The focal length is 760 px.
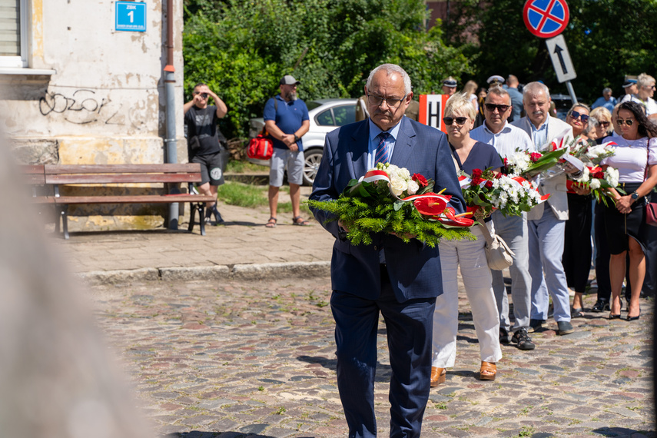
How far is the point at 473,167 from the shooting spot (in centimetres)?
579

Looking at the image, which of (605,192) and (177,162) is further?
(177,162)

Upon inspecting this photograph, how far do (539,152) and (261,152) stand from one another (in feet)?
18.9

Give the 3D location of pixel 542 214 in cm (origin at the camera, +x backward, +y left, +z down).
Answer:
(-706, -199, -5)

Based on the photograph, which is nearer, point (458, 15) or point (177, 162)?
point (177, 162)

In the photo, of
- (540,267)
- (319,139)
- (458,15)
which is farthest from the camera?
(458,15)

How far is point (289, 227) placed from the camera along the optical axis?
11867 mm

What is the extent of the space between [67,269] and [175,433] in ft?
13.1

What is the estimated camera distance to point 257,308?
762cm

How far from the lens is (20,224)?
1.63 ft

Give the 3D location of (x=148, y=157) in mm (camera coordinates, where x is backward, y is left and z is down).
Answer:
(-11359, 2689, -914)

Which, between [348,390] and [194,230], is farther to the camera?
[194,230]

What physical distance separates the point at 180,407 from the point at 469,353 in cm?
263

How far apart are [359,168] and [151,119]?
26.2 ft

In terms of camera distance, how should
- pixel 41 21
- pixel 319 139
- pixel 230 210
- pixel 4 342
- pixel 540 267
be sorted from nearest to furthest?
pixel 4 342 < pixel 540 267 < pixel 41 21 < pixel 230 210 < pixel 319 139

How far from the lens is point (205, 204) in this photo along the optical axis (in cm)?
1097

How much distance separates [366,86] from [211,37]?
61.0 feet

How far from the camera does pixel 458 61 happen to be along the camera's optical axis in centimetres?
2622

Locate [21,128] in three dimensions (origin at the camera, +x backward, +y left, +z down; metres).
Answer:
(-0.60, 0.24, -0.07)

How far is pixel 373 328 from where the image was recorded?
3.97m

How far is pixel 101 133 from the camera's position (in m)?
11.1

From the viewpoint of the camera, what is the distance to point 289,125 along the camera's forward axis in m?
11.7

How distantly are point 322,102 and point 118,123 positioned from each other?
7672 millimetres
